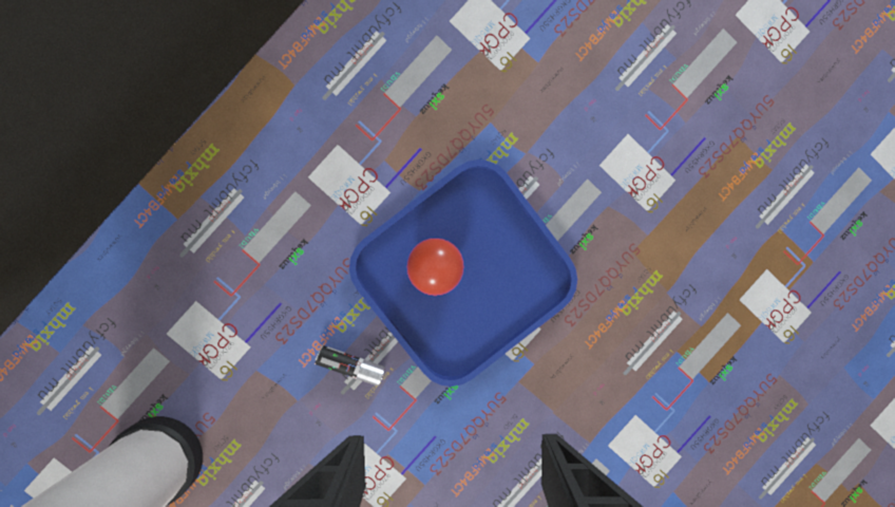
### How far must you still advance to be level with the battery? (Unit: centimetres)
32.3 centimetres in the pointing direction.

### Straight-line distance, gripper fingertips to the ball? (Unit: centimetres)
Roughly 29.8 centimetres.

### Within 2.6 centimetres, is the end effector aimed at the tray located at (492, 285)? Yes or no?
no

### Still short of the tray after the jaws advance 20 centimetres straight ahead? Yes or no?
yes

